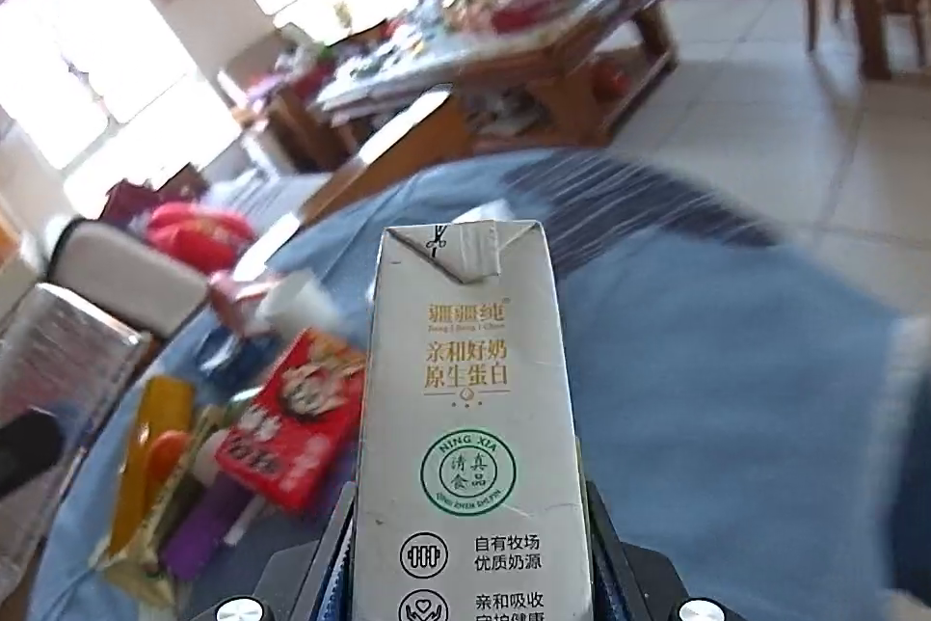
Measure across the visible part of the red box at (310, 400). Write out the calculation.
Physical span ~ 8.8 cm
Edge pixels: (253, 493), (346, 343)
Span in pixels = sqrt((346 - 253)**2 + (493 - 343)**2) = 176 px
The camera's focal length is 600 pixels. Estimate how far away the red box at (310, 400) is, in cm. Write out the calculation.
Depth = focal length * physical span / span in pixels = 600 * 8.8 / 176 = 30.0 cm
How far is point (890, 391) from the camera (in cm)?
18.7
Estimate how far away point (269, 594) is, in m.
0.09
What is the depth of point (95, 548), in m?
0.37
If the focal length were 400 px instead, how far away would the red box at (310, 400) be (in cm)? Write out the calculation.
Depth = focal length * physical span / span in pixels = 400 * 8.8 / 176 = 20.0 cm
